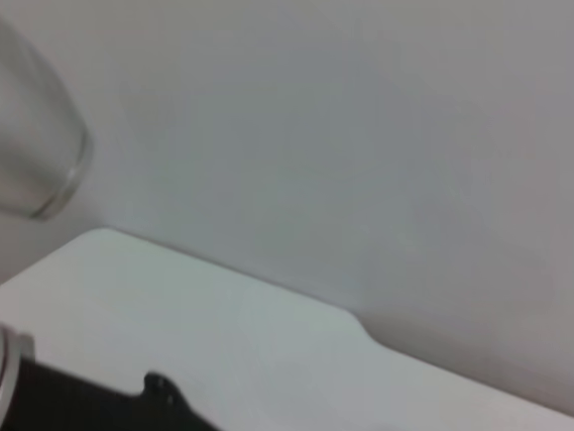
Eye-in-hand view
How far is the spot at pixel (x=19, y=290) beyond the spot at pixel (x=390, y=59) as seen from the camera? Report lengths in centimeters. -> Approx. 28.5 cm
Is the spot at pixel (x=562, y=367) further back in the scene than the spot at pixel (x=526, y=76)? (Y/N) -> Y
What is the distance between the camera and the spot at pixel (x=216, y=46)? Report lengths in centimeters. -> Approx. 48.8 cm
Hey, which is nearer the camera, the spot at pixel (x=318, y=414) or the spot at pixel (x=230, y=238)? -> The spot at pixel (x=318, y=414)
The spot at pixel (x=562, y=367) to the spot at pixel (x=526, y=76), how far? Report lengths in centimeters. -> Approx. 20.8 cm
